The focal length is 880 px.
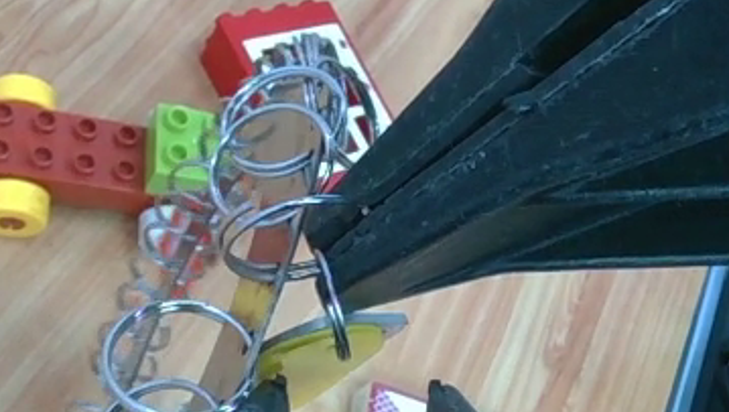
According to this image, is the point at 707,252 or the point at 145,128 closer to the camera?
the point at 707,252

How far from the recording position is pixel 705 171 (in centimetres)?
11.6

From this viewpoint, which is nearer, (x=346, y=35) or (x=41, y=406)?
(x=41, y=406)

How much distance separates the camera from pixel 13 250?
1.150ft

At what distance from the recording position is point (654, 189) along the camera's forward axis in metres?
0.12

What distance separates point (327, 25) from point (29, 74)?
14.0 cm

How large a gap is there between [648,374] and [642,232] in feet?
1.23

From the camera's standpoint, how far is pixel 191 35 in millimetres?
440

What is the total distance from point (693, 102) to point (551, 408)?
0.37 meters

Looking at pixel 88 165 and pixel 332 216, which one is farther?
pixel 88 165

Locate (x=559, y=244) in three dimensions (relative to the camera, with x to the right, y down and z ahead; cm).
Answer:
(3.0, 0.6, 13.5)

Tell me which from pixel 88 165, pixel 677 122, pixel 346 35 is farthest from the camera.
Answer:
pixel 346 35

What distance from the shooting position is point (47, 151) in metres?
0.34

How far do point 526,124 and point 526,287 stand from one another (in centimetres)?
36.9

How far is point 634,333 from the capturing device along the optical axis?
487 millimetres

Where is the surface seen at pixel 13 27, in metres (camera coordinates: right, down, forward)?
(-0.155, -0.078, 0.397)

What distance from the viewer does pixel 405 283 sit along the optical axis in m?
0.13

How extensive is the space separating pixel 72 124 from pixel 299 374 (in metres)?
0.24

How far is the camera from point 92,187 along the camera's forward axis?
1.151 feet

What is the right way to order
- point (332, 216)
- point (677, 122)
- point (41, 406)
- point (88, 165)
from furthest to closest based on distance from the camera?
point (88, 165) > point (41, 406) > point (332, 216) > point (677, 122)

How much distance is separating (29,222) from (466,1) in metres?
0.31

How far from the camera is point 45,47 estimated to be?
399 mm

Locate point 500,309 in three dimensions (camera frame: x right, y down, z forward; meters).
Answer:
(0.070, 0.054, 0.451)
